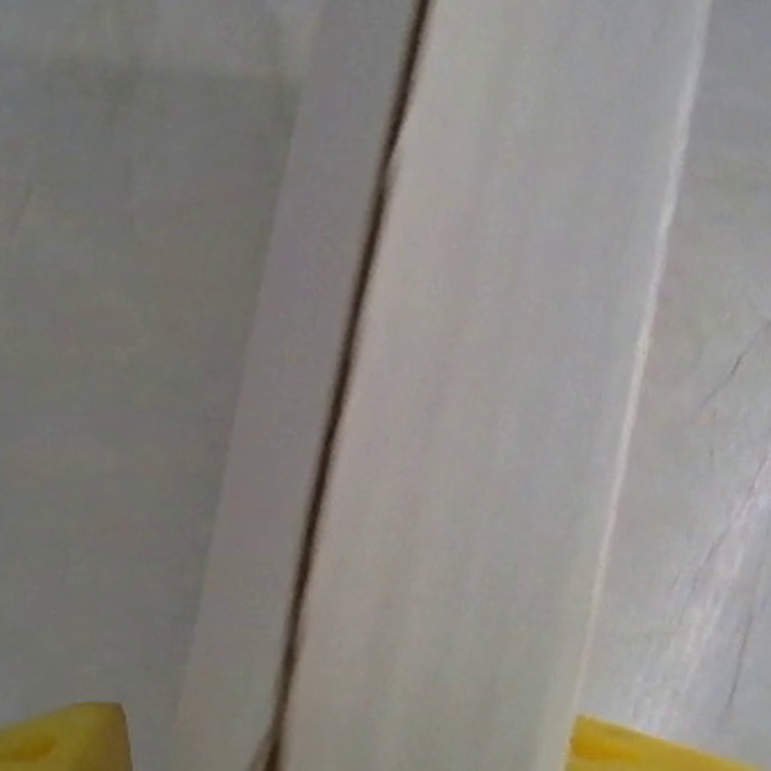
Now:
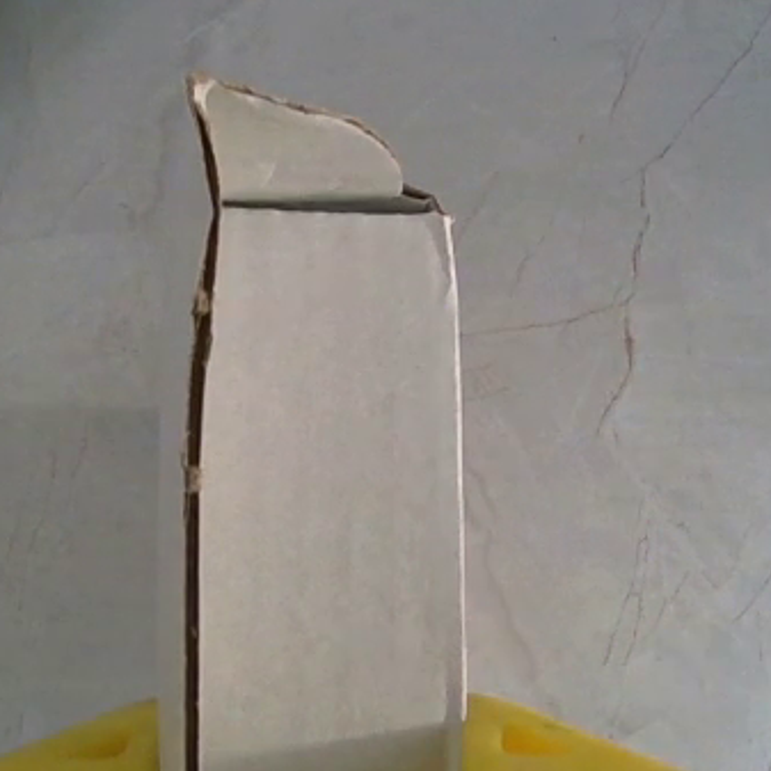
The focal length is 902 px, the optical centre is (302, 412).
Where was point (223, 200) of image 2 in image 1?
moved
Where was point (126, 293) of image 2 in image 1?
[78, 29]
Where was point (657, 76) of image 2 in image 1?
out of view
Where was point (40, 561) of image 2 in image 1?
out of view
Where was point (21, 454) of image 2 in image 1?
out of view
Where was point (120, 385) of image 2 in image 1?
[68, 131]
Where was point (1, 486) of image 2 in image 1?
out of view
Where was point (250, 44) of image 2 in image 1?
out of view
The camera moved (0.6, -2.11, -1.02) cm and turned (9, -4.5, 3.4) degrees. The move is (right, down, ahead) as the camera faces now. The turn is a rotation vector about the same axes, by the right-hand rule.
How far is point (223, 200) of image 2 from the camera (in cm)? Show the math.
Match in image 1: it moved, so can't triangulate
Depth by eye ≈ 7.5 cm
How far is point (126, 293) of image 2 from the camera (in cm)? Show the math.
Match in image 1: (78, 29)
Lens distortion: small
Without the rotation = (78, 29) rotated by (-9, 4.5, -3.4) degrees = (145, 202)
Parallax in y = 202 - 293 = -91 px
Pixels from centre = 202 - 412 = -210 px
Depth = (focal length × move down - pixels from centre × move ahead) / parallax = (902 × (-2.11) - (-210) × (-1.02)) / (-91) = (-1903.22 - 214.2) / (-91) = -2117.42 / (-91) = 23.3 cm
